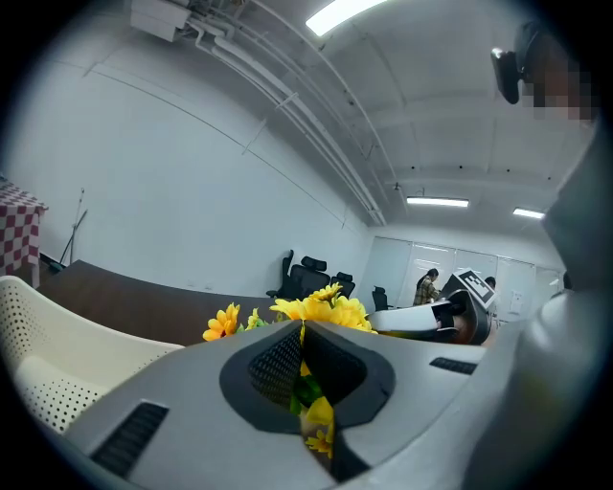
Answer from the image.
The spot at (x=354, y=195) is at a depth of 341 cm.
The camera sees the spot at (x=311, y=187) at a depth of 240 cm.
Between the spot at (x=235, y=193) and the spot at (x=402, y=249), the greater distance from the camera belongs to the spot at (x=402, y=249).
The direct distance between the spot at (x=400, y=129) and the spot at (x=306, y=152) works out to 181 cm.
